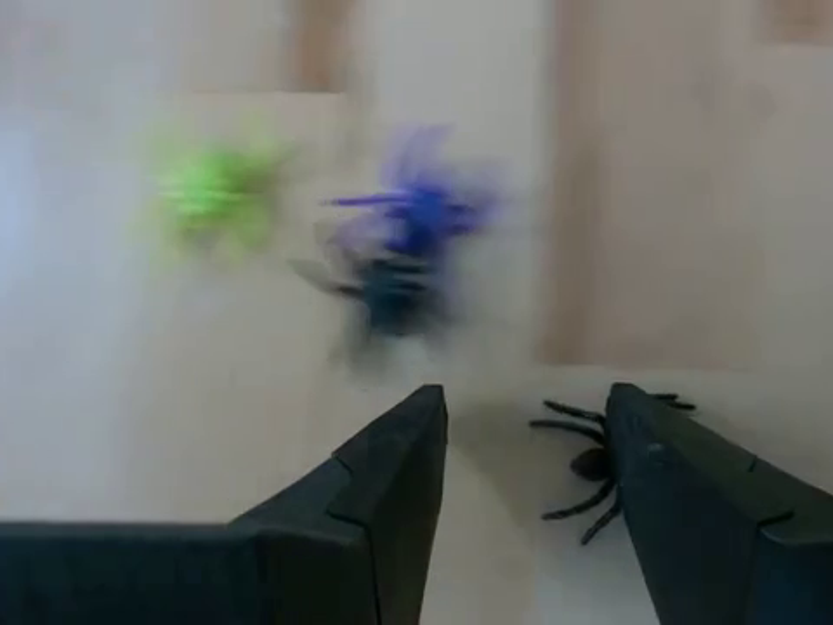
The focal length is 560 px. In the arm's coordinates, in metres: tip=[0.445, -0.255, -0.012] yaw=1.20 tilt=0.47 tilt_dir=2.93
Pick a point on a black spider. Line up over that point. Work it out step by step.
Black spider: at (592, 467)
Where the gripper would land: (534, 414)
Offset right in the picture ≈ 0.010 m
Offset up in the picture ≈ -0.009 m
Picture right, in the arm's axes = (cos(yaw), sin(yaw)) = (cos(1.20), sin(1.20)) = (0.362, 0.932)
Picture up, in the arm's axes = (-sin(yaw), cos(yaw)) = (-0.932, 0.362)
Move = offset right * picture right + offset up * picture up = 0.010 * (0.362, 0.932) + (-0.009) * (-0.932, 0.362) = (0.012, 0.006) m
New position = tip + move = (0.445, -0.255) + (0.012, 0.006) = (0.457, -0.249) m
Distance to move = sqrt(0.012^2 + 0.006^2) = 0.013 m
Lined up already (within 0.02 m)? 0.013 < 0.02, so yes
